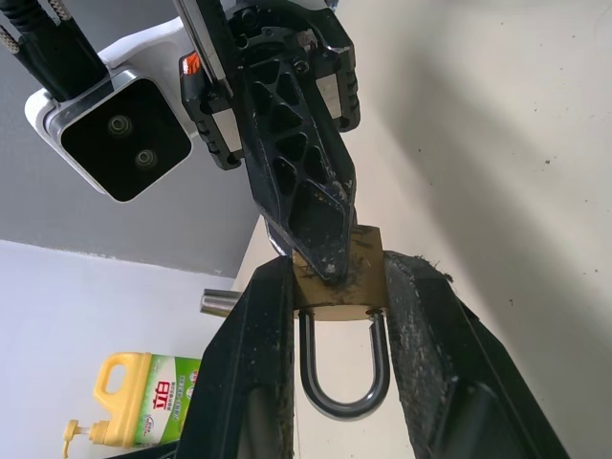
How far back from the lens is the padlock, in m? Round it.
0.09

